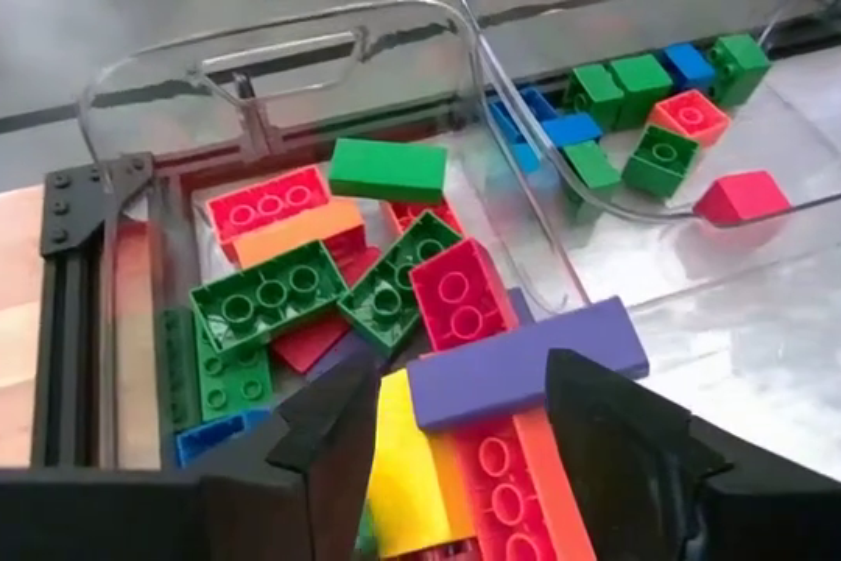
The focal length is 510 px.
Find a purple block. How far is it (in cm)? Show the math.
Location: (478, 381)
Endpoints: (411, 397), (635, 335)
Span in pixels = √((635 - 411)² + (397 - 335)²) = 232 px
Real span ≈ 7.6 cm
Distance from the camera = focal length · real span / span in pixels = 510 · 7.6 / 232 = 16.7 cm
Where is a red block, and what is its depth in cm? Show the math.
Location: (468, 312)
Endpoints: (421, 308), (500, 279)
Span in pixels = √((500 - 421)² + (308 - 279)²) = 84 px
Real span ≈ 3.4 cm
Distance from the camera = focal length · real span / span in pixels = 510 · 3.4 / 84 = 20.6 cm
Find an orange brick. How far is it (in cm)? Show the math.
Location: (329, 223)
Endpoints: (242, 266), (362, 219)
Span in pixels = √((362 - 242)² + (266 - 219)²) = 129 px
Real span ≈ 6.4 cm
Distance from the camera = focal length · real span / span in pixels = 510 · 6.4 / 129 = 25.3 cm
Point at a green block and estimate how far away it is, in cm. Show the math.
Location: (382, 170)
Endpoints: (331, 166), (444, 175)
Span in pixels = √((444 - 331)² + (175 - 166)²) = 113 px
Real span ≈ 6.0 cm
Distance from the camera = focal length · real span / span in pixels = 510 · 6.0 / 113 = 27.1 cm
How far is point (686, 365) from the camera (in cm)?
25.5
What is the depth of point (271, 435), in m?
0.07
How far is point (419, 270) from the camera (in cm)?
21.3
